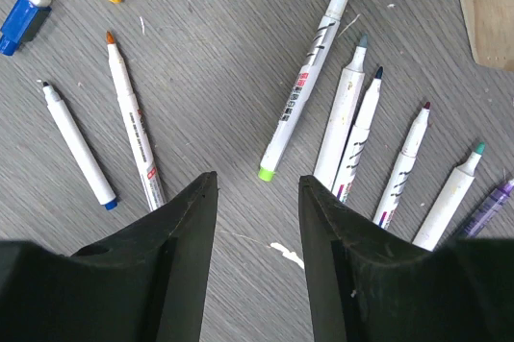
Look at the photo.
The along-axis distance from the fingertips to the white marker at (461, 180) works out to 4 centimeters.
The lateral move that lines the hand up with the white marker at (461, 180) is 12 centimeters to the right.
